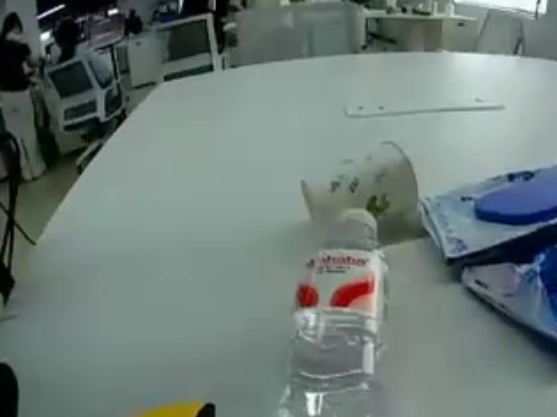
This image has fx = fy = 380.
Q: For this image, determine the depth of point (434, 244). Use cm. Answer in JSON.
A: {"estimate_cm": 28.8}
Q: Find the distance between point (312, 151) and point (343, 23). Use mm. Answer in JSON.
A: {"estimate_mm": 995}
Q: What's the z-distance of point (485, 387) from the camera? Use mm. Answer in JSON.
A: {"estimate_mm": 172}
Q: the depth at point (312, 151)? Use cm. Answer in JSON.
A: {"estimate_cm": 47.7}
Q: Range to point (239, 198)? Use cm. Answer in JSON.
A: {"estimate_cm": 40.1}
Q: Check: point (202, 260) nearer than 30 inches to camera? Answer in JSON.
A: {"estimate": true}
